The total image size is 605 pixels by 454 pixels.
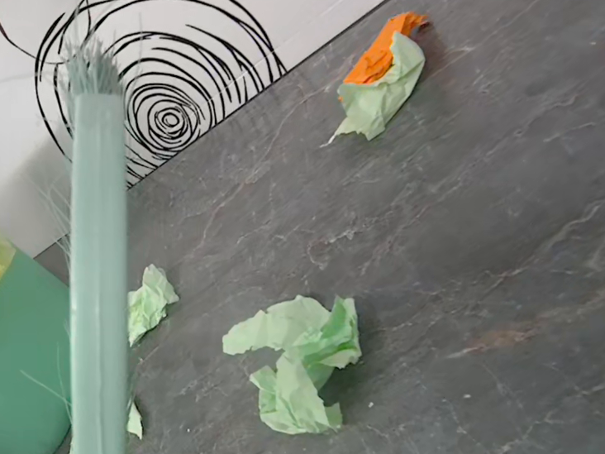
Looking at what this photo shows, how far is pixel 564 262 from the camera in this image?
31.1 centimetres

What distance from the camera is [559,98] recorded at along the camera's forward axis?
0.370m

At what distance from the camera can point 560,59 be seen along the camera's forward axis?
386 mm

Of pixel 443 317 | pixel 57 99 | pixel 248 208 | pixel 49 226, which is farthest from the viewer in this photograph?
pixel 49 226

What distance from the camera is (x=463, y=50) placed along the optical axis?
44.2cm

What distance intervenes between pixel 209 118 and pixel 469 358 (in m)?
0.458

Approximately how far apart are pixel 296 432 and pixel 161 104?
45.4 cm

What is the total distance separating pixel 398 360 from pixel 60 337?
0.323 metres

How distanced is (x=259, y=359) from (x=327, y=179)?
14.1 cm

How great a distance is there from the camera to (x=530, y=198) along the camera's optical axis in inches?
13.43

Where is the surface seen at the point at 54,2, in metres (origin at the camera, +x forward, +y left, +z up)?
(0.581, 0.267, 0.235)

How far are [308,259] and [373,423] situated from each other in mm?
132

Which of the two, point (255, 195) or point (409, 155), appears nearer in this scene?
point (409, 155)

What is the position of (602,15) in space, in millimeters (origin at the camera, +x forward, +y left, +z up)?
(386, -147, 103)

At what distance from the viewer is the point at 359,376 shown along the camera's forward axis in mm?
334

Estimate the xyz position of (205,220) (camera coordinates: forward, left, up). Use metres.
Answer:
(0.531, 0.091, 0.006)

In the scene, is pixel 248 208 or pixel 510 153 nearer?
pixel 510 153

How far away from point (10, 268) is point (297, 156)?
27.1 centimetres

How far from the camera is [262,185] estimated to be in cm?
50.3

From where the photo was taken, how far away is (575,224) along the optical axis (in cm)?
31.9

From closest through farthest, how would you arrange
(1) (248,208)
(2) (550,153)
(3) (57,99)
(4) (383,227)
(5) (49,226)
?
(2) (550,153)
(4) (383,227)
(1) (248,208)
(3) (57,99)
(5) (49,226)

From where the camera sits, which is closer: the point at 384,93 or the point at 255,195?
the point at 384,93

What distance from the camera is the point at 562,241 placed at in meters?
0.318
